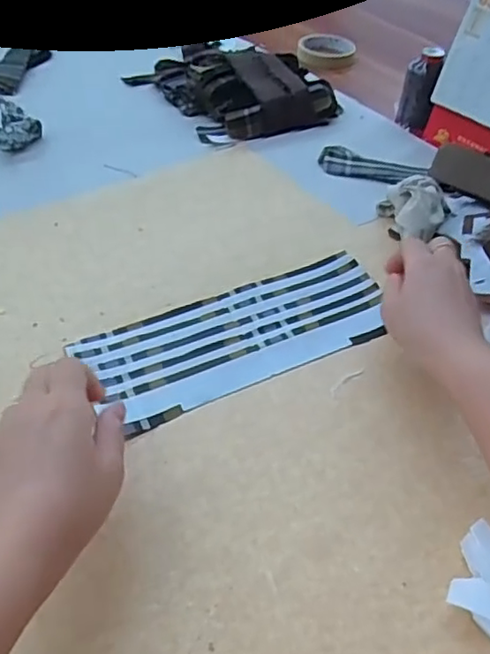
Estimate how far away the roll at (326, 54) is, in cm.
91.9
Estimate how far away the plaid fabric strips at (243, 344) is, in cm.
49.1
